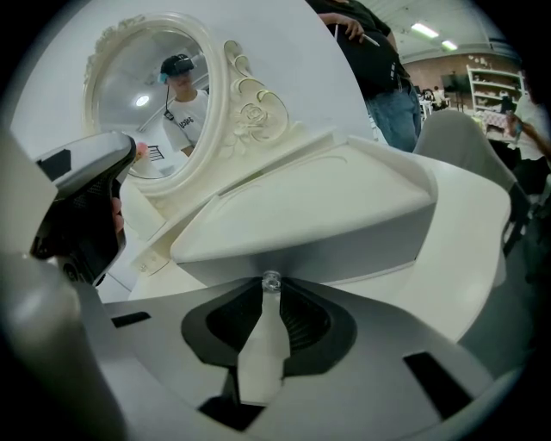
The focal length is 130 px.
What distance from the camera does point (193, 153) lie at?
0.302m

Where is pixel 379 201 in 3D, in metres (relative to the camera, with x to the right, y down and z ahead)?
(0.060, -0.009, 0.064)

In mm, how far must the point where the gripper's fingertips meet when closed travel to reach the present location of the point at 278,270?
12

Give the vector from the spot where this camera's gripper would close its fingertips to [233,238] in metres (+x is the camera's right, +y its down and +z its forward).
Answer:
(-0.029, -0.035, 0.001)

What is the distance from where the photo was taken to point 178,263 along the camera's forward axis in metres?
0.133

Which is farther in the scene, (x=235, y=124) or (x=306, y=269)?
(x=235, y=124)

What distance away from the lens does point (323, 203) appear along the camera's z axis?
0.087m

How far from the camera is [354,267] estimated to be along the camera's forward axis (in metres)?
0.087

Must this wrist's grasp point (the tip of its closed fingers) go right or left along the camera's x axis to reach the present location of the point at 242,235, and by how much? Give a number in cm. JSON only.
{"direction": "left", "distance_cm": 2.0}

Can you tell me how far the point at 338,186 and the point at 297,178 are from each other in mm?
54

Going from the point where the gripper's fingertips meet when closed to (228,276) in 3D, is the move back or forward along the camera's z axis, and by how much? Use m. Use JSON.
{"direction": "forward", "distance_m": 0.023}

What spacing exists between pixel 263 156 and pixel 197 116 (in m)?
0.842

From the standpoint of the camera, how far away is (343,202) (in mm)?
78

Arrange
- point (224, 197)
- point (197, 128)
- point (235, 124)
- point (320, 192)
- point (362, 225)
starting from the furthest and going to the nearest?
point (197, 128), point (235, 124), point (224, 197), point (320, 192), point (362, 225)

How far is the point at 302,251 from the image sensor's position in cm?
10.1

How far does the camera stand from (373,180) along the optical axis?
78 millimetres

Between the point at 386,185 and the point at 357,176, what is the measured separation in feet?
0.083

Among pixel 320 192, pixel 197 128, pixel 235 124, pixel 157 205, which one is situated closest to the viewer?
pixel 320 192

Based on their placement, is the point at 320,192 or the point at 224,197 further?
the point at 224,197

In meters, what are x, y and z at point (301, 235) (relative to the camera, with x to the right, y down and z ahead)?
(0.016, 0.011, 0.078)

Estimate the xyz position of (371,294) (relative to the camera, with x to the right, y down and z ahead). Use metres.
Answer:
(0.081, 0.066, 0.086)

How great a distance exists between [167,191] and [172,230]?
0.126 meters

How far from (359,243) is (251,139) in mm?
347

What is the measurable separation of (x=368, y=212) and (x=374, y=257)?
0.038 metres

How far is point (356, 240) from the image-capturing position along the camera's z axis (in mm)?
70

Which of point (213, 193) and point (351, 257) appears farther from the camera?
point (213, 193)

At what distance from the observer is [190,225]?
16.7 centimetres
